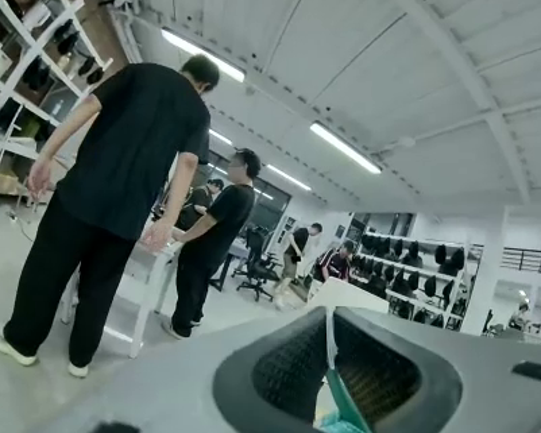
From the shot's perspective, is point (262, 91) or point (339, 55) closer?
point (339, 55)

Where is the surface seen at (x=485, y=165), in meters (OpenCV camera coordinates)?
(2.627, -0.650, 1.593)

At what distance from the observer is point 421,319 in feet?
6.207

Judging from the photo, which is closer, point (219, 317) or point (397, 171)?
point (219, 317)

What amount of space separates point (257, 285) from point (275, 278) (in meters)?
0.379

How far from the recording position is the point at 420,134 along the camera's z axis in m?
1.911

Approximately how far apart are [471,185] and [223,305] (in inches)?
159.27

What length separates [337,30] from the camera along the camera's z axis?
4.528 ft

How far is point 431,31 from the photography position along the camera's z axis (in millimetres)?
794

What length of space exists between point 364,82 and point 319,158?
2.352m

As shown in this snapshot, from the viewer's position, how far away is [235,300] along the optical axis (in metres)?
3.100

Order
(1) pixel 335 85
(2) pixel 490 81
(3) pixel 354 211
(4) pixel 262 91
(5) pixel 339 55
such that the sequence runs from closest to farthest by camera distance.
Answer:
1. (2) pixel 490 81
2. (5) pixel 339 55
3. (1) pixel 335 85
4. (4) pixel 262 91
5. (3) pixel 354 211

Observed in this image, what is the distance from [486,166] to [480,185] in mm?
523

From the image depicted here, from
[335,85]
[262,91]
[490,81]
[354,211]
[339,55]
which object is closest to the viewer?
[490,81]

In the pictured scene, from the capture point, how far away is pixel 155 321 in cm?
164.5

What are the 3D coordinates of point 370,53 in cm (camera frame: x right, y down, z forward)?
(83.4, -154.6, 141.4)

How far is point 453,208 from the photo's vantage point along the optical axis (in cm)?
259.2

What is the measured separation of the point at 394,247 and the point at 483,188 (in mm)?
1728

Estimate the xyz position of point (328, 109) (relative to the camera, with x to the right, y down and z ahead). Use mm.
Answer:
(748, -1502, 2551)

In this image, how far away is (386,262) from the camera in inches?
111.46

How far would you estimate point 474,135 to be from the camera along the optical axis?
4.567 ft

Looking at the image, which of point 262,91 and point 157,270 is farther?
point 262,91

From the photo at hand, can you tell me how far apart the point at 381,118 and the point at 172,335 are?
3152mm
